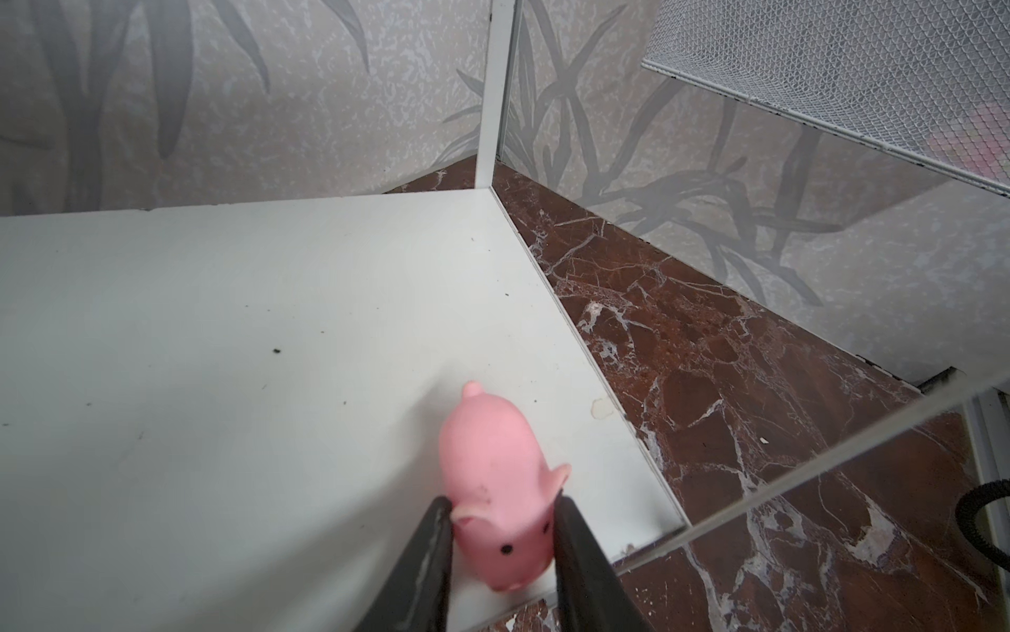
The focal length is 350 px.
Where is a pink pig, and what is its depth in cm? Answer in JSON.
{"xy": [503, 485], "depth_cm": 8.9}
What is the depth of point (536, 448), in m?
0.099
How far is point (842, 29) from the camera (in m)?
0.358
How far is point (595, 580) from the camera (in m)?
0.065
